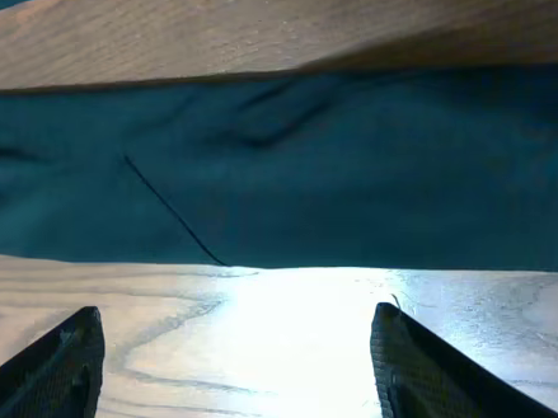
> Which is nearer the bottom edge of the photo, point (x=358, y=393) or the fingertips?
Point (x=358, y=393) is nearer the bottom of the photo than the fingertips.
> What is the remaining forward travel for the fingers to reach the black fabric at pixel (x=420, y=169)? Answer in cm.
Measured along the approach axis, the fingertips are short of the black fabric at pixel (x=420, y=169) by 7.5 centimeters.
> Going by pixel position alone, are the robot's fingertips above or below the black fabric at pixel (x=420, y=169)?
In the shot, the robot's fingertips are below the black fabric at pixel (x=420, y=169).
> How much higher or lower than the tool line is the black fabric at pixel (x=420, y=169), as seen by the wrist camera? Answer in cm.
To bring the jaws onto the black fabric at pixel (x=420, y=169) vertically in the wrist view, the gripper should travel 1.2 centimeters up.
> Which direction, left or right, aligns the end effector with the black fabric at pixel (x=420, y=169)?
To grasp the black fabric at pixel (x=420, y=169), the jaws have to slide right.
